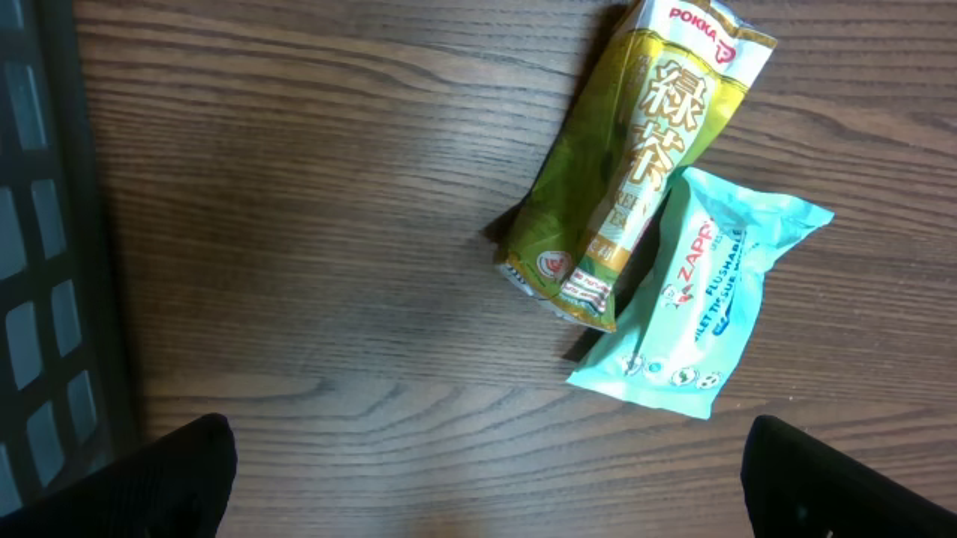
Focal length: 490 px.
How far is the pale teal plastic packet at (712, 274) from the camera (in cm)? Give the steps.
True size ≈ 11.6 cm
Endpoints: (644, 404), (756, 192)
Size in the image = √((756 - 644)² + (404 - 192)²) = 240 px
Depth = focal length × true size / size in the image = 490 × 11.6 / 240 = 23.7 cm
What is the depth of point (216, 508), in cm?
9.0
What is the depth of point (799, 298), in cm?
26.4
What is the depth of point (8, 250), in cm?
14.5
